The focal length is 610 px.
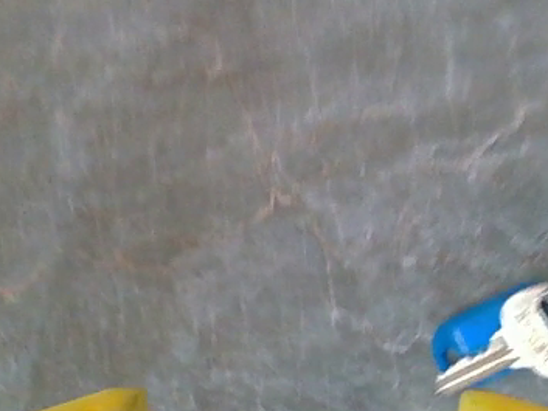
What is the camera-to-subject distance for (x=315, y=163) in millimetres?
230

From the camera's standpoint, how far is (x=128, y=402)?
0.283 ft

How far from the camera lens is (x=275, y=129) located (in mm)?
245

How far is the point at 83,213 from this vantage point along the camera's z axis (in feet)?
1.18

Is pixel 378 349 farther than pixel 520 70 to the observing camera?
Yes

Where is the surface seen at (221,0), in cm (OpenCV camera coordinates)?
(-2.3, -9.0, 26.6)

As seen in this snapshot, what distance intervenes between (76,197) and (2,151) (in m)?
0.11

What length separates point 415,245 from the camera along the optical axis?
201mm

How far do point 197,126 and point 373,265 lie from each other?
0.369ft

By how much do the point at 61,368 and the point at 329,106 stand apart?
262mm

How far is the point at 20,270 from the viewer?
0.42m

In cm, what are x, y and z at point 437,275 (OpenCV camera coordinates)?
(5.3, 2.3, 19.5)

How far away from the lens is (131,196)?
32.2 centimetres

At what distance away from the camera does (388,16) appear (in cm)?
20.4

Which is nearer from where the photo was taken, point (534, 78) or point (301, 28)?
point (534, 78)

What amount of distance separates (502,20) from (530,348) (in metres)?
0.10

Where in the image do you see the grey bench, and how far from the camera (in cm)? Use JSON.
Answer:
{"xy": [266, 56], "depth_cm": 24.7}

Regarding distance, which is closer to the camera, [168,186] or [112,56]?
[168,186]
